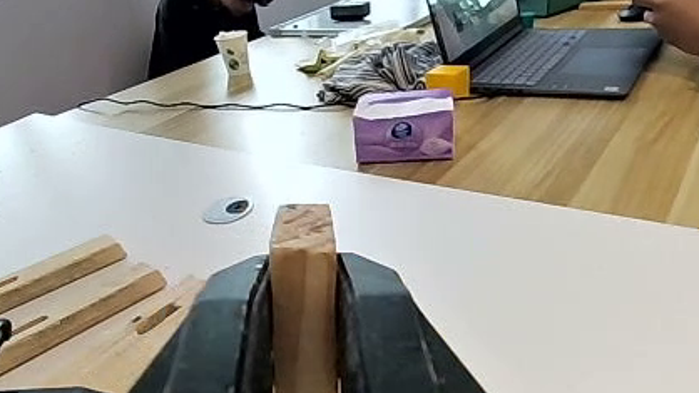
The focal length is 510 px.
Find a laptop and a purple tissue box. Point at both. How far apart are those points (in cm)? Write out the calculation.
Laptop: at (592, 62), depth ≈ 78.0 cm
Purple tissue box: at (398, 127), depth ≈ 60.9 cm
Offset across the image ≈ 35.8 cm
Depth offset = 78.0 - 60.9 = 17.1 cm
Total distance = √(offset across the image² + depth offset²) = √(35.8² + 17.1²) = 39.7 cm
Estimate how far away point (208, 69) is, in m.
1.267
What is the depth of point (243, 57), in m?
1.161
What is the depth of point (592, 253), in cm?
40.6
